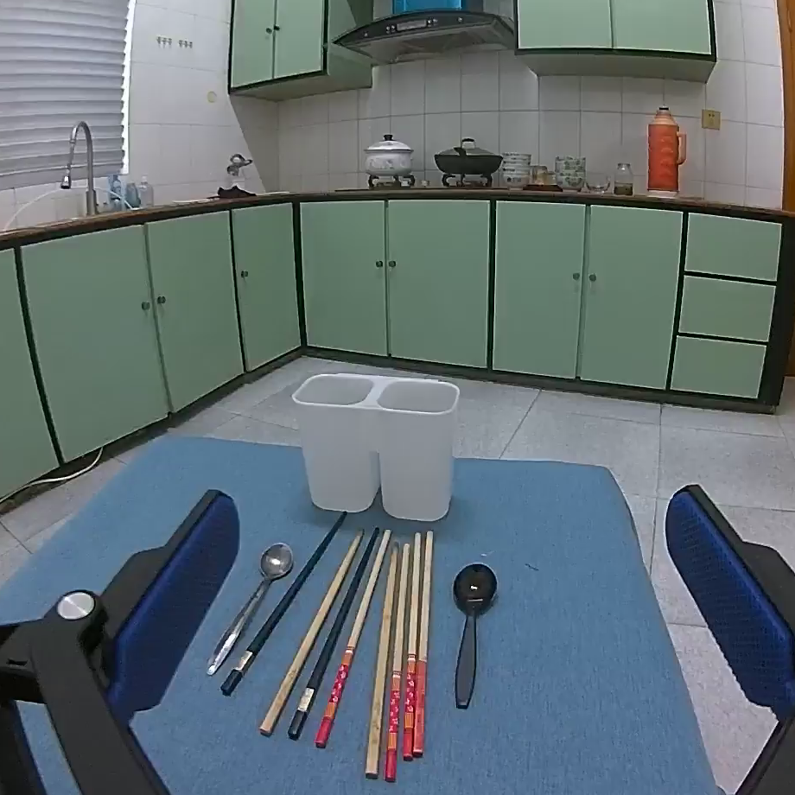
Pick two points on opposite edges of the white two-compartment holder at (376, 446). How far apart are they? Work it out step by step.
Actual size ≈ 14.5 cm
Opposite edges: (300, 440), (452, 452)
Apparent size = √((452 - 300)² + (452 - 440)²) = 152 px
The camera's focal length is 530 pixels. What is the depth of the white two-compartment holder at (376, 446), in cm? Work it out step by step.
Depth = focal length · actual size / apparent size = 530 · 14.5 / 152 = 50.6 cm
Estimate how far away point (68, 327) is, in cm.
131.5
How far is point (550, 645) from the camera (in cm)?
34.3
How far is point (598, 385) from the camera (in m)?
2.08
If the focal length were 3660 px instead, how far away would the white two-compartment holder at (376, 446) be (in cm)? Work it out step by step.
Depth = focal length · actual size / apparent size = 3660 · 14.5 / 152 = 349.1 cm
